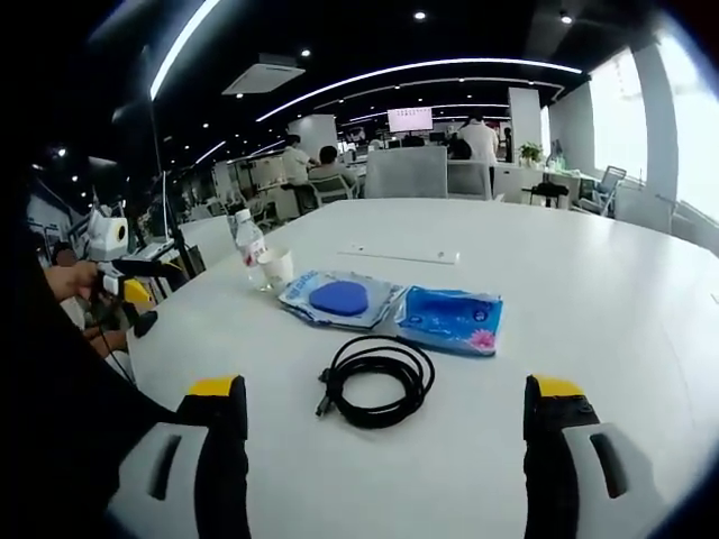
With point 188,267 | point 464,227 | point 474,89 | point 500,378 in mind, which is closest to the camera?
point 500,378

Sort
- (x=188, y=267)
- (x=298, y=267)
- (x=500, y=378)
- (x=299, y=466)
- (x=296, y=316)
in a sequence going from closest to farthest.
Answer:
(x=299, y=466) → (x=500, y=378) → (x=296, y=316) → (x=298, y=267) → (x=188, y=267)

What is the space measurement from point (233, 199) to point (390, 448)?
647.6 centimetres

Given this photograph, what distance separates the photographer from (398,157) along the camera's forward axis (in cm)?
119.4

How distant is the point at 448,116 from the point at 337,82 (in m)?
2.975

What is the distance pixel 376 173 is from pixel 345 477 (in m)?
1.346

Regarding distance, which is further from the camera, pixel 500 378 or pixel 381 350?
pixel 381 350

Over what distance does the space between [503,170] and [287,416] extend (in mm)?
3411

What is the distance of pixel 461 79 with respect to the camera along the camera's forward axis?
12.003ft

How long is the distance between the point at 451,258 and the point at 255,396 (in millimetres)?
458

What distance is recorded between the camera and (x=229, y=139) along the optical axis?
15.183ft

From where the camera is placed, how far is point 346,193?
2983 mm

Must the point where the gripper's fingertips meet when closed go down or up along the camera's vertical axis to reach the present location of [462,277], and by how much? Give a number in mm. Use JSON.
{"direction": "up", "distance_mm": 49}

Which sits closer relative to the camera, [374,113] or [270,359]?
[270,359]

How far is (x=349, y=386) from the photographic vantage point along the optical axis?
0.264 meters

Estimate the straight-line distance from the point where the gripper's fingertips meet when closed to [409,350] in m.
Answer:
0.185

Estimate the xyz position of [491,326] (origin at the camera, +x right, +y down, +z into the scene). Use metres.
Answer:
(0.146, 0.068, 0.284)

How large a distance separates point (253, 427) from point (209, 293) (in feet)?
1.475

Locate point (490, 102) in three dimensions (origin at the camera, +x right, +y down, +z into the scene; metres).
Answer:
(2.773, -4.325, 4.359)

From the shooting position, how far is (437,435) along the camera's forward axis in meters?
0.195

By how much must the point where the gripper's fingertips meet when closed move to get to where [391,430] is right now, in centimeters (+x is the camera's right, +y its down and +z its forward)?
(0.0, 10.5, 8.0)

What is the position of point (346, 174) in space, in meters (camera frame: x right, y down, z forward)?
(-0.438, -1.309, 2.911)

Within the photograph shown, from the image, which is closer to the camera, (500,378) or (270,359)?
(500,378)

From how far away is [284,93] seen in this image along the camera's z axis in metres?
3.684

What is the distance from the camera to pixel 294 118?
5.033 m

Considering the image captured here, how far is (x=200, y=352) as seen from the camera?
324mm

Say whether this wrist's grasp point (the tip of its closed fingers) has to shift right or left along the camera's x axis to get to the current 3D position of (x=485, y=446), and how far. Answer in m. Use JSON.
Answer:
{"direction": "right", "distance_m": 0.092}
